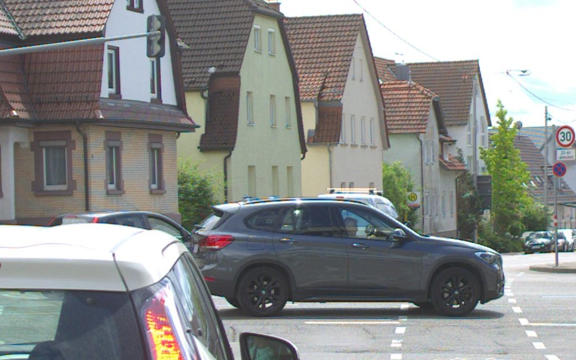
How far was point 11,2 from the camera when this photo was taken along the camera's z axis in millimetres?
64052

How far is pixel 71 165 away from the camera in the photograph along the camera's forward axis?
63.0 metres

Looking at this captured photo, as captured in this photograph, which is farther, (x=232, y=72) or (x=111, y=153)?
(x=232, y=72)

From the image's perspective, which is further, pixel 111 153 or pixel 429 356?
pixel 111 153

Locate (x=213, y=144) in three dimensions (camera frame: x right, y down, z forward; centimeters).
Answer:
(-284, -136, 7538)

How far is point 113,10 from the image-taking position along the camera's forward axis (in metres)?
63.2

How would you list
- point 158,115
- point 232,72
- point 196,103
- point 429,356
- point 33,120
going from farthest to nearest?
point 232,72 > point 196,103 > point 158,115 > point 33,120 > point 429,356

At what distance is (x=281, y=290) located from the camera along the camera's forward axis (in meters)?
26.8

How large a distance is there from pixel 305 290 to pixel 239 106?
1925 inches

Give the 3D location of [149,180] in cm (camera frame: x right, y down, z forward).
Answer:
(-454, 0, 6540)

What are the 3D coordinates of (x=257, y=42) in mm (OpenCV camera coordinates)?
(-1172, -5286, 76697)

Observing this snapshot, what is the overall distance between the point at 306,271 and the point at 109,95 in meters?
36.0

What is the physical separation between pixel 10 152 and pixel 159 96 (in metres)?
5.72

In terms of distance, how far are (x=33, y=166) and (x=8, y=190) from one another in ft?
3.88

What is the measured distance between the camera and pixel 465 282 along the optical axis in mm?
27183

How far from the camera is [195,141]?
75.5 metres

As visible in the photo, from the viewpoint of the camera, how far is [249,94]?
75538 mm

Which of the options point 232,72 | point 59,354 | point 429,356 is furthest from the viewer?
point 232,72

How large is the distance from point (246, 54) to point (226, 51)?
863 mm

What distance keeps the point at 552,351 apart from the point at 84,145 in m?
41.8

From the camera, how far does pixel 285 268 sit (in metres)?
26.8

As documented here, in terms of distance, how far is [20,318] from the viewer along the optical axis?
5.05 meters

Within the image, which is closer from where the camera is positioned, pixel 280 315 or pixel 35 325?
pixel 35 325
